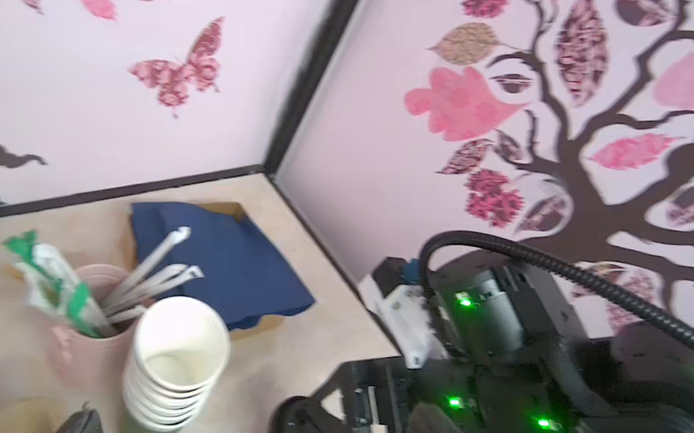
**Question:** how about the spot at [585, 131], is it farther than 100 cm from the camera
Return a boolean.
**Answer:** false

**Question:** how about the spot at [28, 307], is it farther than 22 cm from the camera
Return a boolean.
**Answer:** true

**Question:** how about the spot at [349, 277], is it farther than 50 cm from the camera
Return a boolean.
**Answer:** true

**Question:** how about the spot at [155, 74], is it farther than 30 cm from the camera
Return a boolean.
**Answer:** true

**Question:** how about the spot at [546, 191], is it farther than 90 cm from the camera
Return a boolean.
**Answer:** false

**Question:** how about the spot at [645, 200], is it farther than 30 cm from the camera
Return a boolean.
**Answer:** true

